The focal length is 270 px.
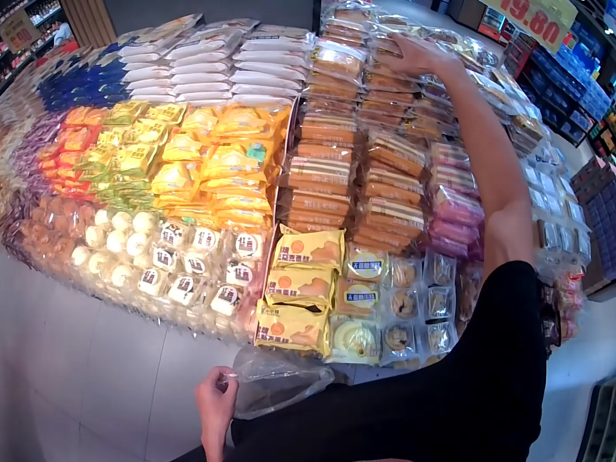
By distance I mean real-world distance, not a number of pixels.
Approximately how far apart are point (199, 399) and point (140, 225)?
0.44 m

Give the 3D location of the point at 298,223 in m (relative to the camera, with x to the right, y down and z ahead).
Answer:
(-0.019, -0.015, 0.583)

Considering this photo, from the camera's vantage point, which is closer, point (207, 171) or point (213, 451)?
point (213, 451)

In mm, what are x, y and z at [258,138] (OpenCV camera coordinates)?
(-95, -183, 510)

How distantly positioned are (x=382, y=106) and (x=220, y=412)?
0.69 m

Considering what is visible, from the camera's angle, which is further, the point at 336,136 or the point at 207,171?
the point at 336,136

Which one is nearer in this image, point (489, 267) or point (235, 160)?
point (489, 267)

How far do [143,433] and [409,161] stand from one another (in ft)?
6.40

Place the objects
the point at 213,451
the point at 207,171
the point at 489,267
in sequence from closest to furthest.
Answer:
1. the point at 489,267
2. the point at 213,451
3. the point at 207,171

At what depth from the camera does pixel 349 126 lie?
52.8 centimetres

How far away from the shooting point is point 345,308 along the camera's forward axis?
488 mm

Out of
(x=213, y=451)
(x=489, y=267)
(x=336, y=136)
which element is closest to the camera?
(x=489, y=267)

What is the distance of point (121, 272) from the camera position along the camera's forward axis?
528mm

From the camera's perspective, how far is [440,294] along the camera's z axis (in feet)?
1.76

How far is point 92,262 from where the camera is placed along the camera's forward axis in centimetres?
52.4

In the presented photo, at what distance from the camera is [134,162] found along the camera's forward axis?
0.47 m

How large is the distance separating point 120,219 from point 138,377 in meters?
1.33

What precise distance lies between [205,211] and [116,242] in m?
0.27

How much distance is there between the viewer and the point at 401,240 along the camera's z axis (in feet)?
1.77

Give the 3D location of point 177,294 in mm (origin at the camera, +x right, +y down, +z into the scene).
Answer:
(-280, 137, 530)

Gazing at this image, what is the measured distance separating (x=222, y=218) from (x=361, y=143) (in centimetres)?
34.9

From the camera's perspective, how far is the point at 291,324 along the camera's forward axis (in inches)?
19.78

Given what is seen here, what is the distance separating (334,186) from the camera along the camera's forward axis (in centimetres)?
49.9
